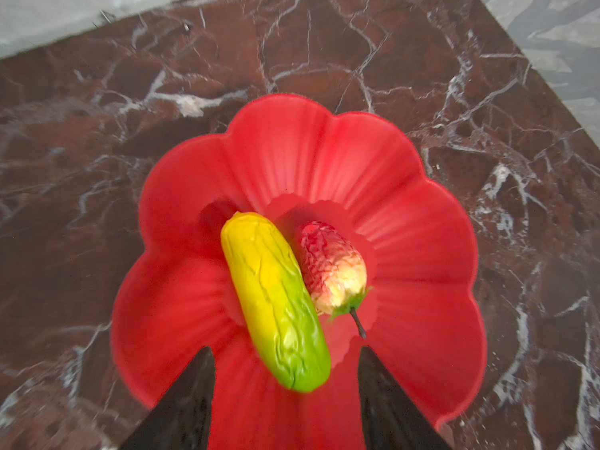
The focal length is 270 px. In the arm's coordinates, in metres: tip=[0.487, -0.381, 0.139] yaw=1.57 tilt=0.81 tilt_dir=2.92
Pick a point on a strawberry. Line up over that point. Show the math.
Strawberry: at (333, 269)
Spot straight below the gripper: (256, 339)
Offset right in the picture ≈ 0.051 m
Offset up in the picture ≈ 0.039 m
Picture right, in the arm's axes = (cos(yaw), sin(yaw)) = (cos(1.57), sin(1.57)) = (0.001, 1.000)
Picture up, in the arm's axes = (-sin(yaw), cos(yaw)) = (-1.000, 0.001)
Move = offset right · picture right + offset up · picture up = 0.051 · (0.001, 1.000) + 0.039 · (-1.000, 0.001) = (-0.039, 0.051) m
Target = tip + move = (0.487, -0.381) + (-0.039, 0.051) = (0.448, -0.330) m
Length of the move = √((-0.039)² + 0.051²) = 0.064 m
Lined up before the move (within 0.02 m)? 0.064 ≥ 0.02, so no
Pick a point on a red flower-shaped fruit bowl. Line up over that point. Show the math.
Red flower-shaped fruit bowl: at (296, 164)
Spot straight below the gripper: (256, 339)
Offset right in the picture ≈ 0.034 m
Offset up in the picture ≈ 0.125 m
Picture right, in the arm's axes = (cos(yaw), sin(yaw)) = (cos(1.57), sin(1.57)) = (0.001, 1.000)
Picture up, in the arm's axes = (-sin(yaw), cos(yaw)) = (-1.000, 0.001)
Move = offset right · picture right + offset up · picture up = 0.034 · (0.001, 1.000) + 0.125 · (-1.000, 0.001) = (-0.125, 0.034) m
Target = tip + move = (0.487, -0.381) + (-0.125, 0.034) = (0.362, -0.347) m
Length of the move = √((-0.125)² + 0.034²) = 0.130 m
Lined up before the move (within 0.02 m)? 0.130 ≥ 0.02, so no
